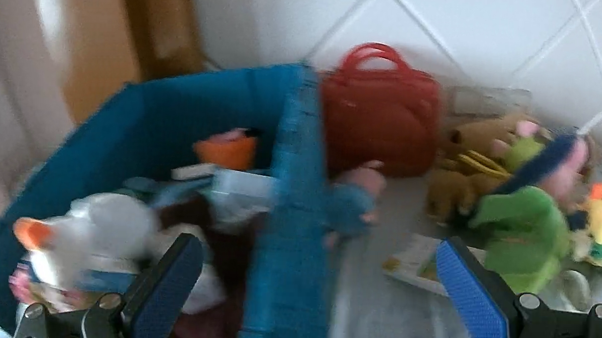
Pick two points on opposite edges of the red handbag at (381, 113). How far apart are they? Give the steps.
Real span: about 25.8 cm
Edge pixels: (381, 43), (381, 161)
Span in pixels = 161 - 43 = 118 px
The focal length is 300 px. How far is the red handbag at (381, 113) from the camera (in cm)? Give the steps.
Distance = focal length * real span / span in pixels = 300 * 25.8 / 118 = 65.6 cm
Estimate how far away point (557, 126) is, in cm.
75.0
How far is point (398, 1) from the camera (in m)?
0.609
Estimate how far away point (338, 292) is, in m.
0.462
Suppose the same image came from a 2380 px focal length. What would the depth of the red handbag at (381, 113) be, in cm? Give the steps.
Distance = focal length * real span / span in pixels = 2380 * 25.8 / 118 = 520.4 cm
